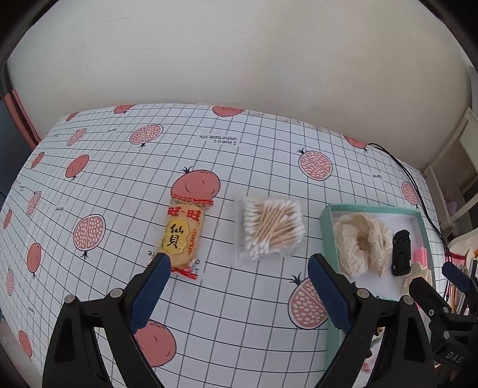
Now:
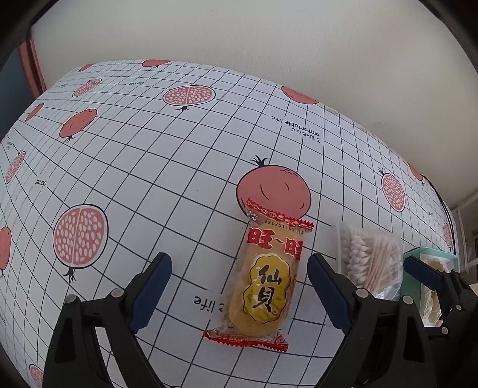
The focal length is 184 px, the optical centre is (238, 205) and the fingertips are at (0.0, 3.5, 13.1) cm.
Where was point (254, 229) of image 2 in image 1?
[170, 207]
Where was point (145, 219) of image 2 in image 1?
[124, 215]
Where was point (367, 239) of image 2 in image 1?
[260, 204]
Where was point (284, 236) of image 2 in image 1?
[187, 208]
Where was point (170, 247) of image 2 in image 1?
[136, 227]
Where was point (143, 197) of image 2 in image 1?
[122, 204]
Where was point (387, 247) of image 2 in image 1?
[279, 208]
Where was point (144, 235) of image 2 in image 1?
[123, 224]
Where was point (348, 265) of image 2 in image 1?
[243, 224]
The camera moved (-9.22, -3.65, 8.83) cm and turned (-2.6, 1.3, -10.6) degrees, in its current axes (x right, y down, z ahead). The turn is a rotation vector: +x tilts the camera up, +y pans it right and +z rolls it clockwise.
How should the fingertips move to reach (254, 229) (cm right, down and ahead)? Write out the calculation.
Match in image 1: (170, 207)
Lens distortion: small
With the camera's turn undone = (170, 207) rotated by (2.6, -1.3, 10.6) degrees = (167, 186)
Shift in x = 167 − 254 = -87 px
Pixels from centre = 167 − 238 = -71 px
Depth = (focal length × move right − pixels from centre × move ahead) ÷ shift = (184 × (-9.22) − (-71) × 8.83) ÷ (-87) = (-1696.48 − (-626.93)) ÷ (-87) = -1069.55 ÷ (-87) = 12.3 cm
Right of the camera = (x − centre x) × depth ÷ focal length = (254 − 238) × 12.3 ÷ 184 = 1.1 cm
Down from the camera = (y − centre y) × depth ÷ focal length = (229 − 205) × 12.3 ÷ 184 = 1.6 cm
Offset = (right, down, depth) − fingertips = (1.1, 1.6, 12.3) − (0.0, 3.5, 13.1) = (1.1, -1.9, -0.8) cm
If I closed now, would that point be between the fingertips? no
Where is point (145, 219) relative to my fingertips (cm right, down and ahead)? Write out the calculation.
Match in image 1: (124, 215)
Lens distortion: too large to triangulate
Estimated depth ≈ 13.0 cm
Right of the camera ≈ -7.2 cm
Down from the camera ≈ 1.1 cm
Offset = (right, down, depth) − fingertips = (-7.2, 1.1, 13.0) − (0.0, 3.5, 13.1) = (-7.2, -2.4, -0.1) cm
If I closed now, would that point be between the fingertips? no
